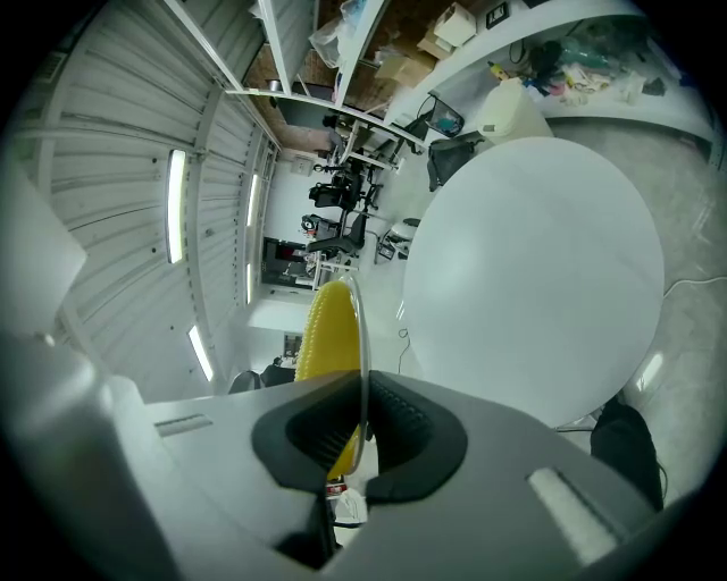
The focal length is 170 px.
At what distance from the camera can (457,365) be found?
0.886 feet

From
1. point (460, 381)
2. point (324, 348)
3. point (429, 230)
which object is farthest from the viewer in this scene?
point (429, 230)

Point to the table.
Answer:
(533, 272)

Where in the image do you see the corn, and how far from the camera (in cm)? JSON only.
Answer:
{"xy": [329, 335], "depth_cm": 11.7}

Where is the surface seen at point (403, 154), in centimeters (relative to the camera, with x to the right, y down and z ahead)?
(48.3, -172.1, 184.9)

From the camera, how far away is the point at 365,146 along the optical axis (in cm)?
270.9

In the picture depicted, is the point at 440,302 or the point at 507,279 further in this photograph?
the point at 440,302

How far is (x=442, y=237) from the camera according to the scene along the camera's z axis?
348 millimetres

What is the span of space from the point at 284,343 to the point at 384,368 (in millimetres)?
3504

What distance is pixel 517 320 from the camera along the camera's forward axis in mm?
191

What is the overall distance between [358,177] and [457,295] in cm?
271.3

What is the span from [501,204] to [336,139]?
111.93 inches

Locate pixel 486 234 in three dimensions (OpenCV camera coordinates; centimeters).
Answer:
(20.5, -9.3, 25.0)

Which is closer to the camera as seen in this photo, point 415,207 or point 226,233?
point 415,207

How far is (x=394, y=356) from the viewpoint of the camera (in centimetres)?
153.2

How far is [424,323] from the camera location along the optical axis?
0.37 meters

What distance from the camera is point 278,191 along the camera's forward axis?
398.9 cm

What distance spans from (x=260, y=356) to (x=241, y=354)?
21.96 inches

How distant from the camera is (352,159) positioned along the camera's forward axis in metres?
2.61
